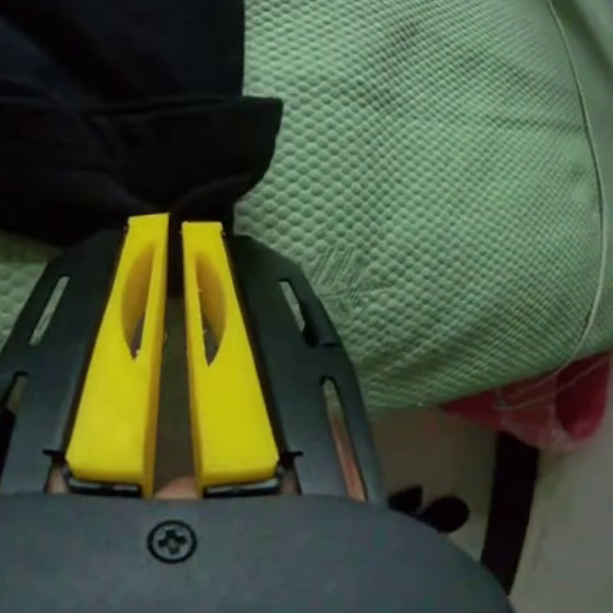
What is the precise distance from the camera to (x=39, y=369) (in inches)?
2.56

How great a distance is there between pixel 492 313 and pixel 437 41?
0.619ft

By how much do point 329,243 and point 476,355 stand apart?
5.97 inches

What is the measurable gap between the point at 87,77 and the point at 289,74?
0.333ft

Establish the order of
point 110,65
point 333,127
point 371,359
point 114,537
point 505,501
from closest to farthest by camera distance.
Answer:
point 114,537, point 110,65, point 333,127, point 371,359, point 505,501

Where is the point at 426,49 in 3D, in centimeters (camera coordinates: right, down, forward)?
(9.2, -16.6, 23.9)

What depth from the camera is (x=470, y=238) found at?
25.0 centimetres

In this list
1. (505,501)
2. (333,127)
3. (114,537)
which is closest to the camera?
(114,537)

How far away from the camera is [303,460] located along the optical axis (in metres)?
0.07

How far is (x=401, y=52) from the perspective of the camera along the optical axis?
0.23m

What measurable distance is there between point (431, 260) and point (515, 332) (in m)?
0.11

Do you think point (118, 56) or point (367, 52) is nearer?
point (118, 56)

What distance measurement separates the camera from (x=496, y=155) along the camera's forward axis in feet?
0.87

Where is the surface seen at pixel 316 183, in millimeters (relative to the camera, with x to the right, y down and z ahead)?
(6, -59, 191)

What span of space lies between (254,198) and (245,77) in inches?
2.44

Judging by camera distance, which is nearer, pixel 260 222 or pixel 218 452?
pixel 218 452

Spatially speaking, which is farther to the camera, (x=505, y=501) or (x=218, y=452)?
(x=505, y=501)

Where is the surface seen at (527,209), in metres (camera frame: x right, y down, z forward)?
(0.166, -0.062, 0.277)

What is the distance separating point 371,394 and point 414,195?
119 mm

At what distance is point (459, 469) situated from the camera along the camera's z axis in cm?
90.5

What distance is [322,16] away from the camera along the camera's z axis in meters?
0.20

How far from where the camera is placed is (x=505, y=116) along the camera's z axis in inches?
10.86

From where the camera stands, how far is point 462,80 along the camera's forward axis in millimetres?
256
